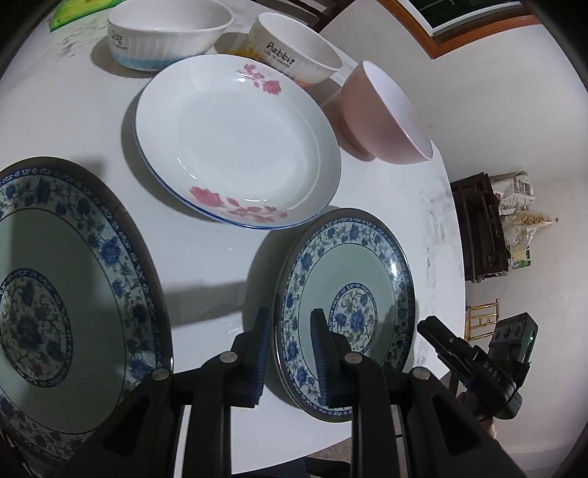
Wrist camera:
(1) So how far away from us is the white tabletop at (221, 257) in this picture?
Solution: 5.7 in
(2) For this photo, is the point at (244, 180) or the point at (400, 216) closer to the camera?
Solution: The point at (244, 180)
